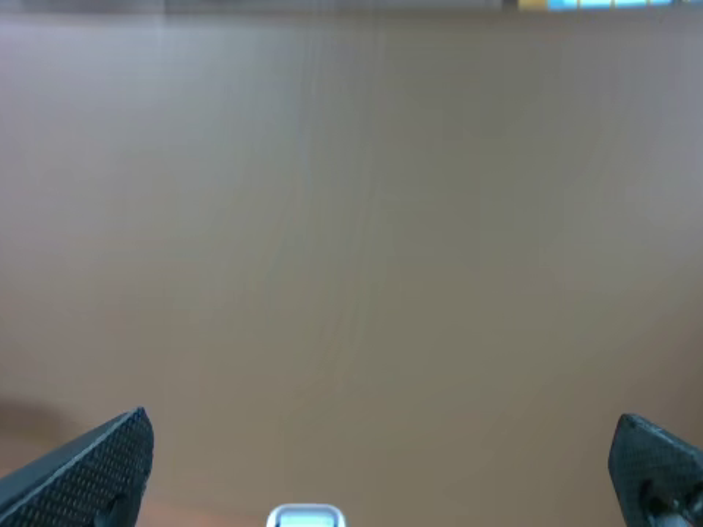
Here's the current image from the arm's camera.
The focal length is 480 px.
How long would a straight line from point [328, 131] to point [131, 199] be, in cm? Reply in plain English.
Between point [328, 131] and point [131, 199], the distance is 30.5 centimeters.
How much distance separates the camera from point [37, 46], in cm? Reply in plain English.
Measured from the camera, point [37, 46] is 67.8 centimeters away.
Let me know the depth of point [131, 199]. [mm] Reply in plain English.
The distance from the camera to point [131, 199] is 697 millimeters.
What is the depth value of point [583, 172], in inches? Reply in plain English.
Along the camera's viewing axis, point [583, 172] is 22.4 inches out.
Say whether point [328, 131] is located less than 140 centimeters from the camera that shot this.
yes
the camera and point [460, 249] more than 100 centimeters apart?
no
